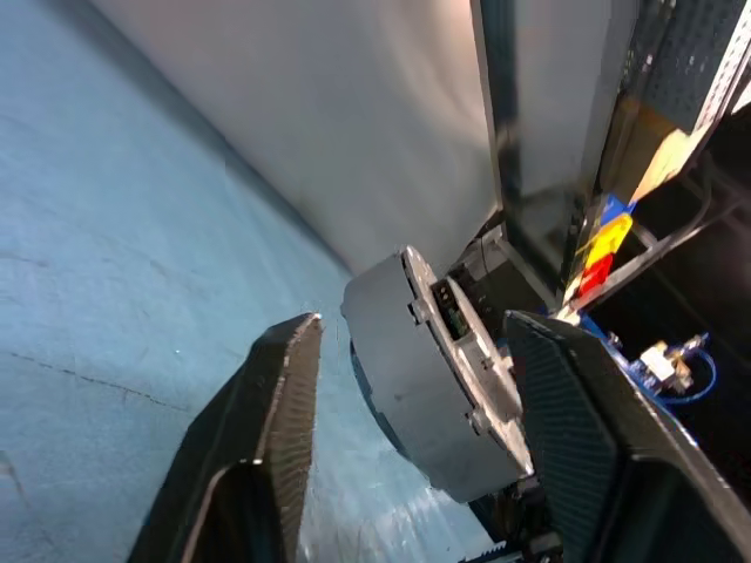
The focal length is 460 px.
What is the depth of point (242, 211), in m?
0.464
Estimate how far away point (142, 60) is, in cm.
47.4
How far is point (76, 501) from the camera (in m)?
0.121
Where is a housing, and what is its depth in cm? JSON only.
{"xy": [428, 375], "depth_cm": 11.9}
